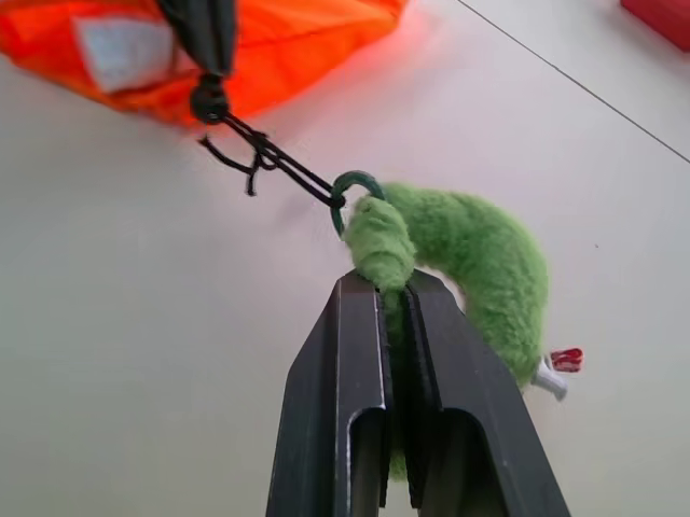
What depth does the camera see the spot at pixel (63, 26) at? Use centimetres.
Approx. 18.7 centimetres
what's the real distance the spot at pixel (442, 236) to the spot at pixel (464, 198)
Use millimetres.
Approx. 13 millimetres
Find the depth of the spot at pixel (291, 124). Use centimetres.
Approx. 21.7 centimetres
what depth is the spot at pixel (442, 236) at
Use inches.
Approx. 4.1 inches
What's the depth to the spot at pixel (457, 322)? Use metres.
Approx. 0.072 metres
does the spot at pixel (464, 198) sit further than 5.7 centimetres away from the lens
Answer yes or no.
Yes
